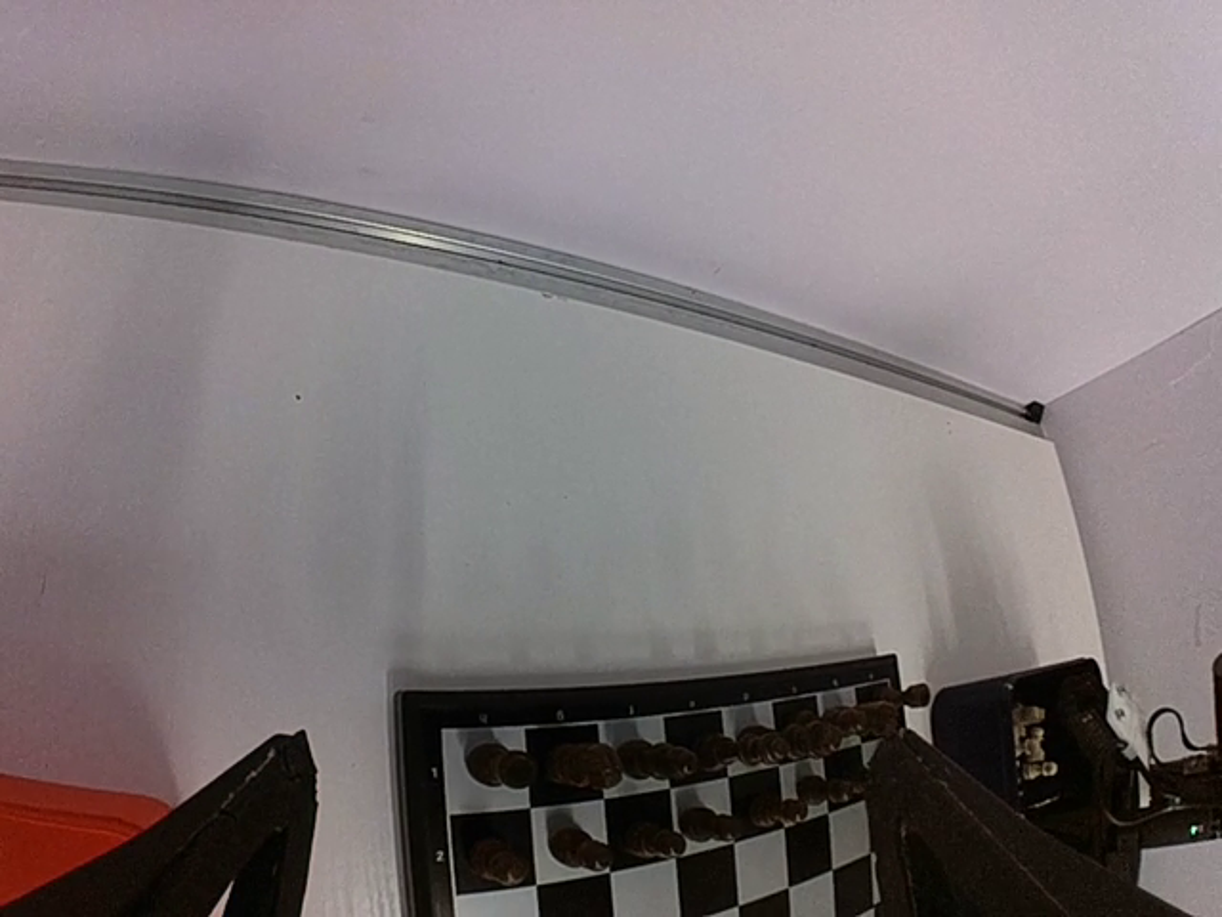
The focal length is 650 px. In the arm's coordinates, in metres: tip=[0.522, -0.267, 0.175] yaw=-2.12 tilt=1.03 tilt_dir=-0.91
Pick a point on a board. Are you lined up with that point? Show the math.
Board: pixel (411, 765)
Spot straight below the gripper: (379, 762)
Error right in the picture ~ 0.009 m
Error up in the picture ~ 0.000 m
Picture right, in the arm's axes = (cos(yaw), sin(yaw)) = (cos(-2.12), sin(-2.12)) = (-0.522, -0.853)
Picture up, in the arm's axes = (-sin(yaw), cos(yaw)) = (0.853, -0.522)
Move = error right * picture right + error up * picture up = 0.009 * (-0.522, -0.853) + 0.000 * (0.853, -0.522) = (-0.005, -0.008) m
New position = tip + move = (0.522, -0.267) + (-0.005, -0.008) = (0.517, -0.275) m
Distance to move = sqrt((-0.005)**2 + (-0.008)**2) = 0.009 m
Lined up (within 0.02 m)? 0.009 < 0.02, so yes
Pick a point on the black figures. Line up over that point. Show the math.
Black figures: pixel (669, 765)
Spot straight below the gripper: (379, 762)
Error right in the picture ~ 0.093 m
Error up in the picture ~ 0.003 m
Picture right, in the arm's axes = (cos(yaw), sin(yaw)) = (cos(-2.12), sin(-2.12)) = (-0.522, -0.853)
Picture up, in the arm's axes = (-sin(yaw), cos(yaw)) = (0.853, -0.522)
Move = error right * picture right + error up * picture up = 0.093 * (-0.522, -0.853) + 0.003 * (0.853, -0.522) = (-0.046, -0.081) m
New position = tip + move = (0.522, -0.267) + (-0.046, -0.081) = (0.476, -0.348) m
Distance to move = sqrt((-0.046)**2 + (-0.081)**2) = 0.093 m
Lined up before moving (within 0.02 m)? 0.093 >= 0.02, so no
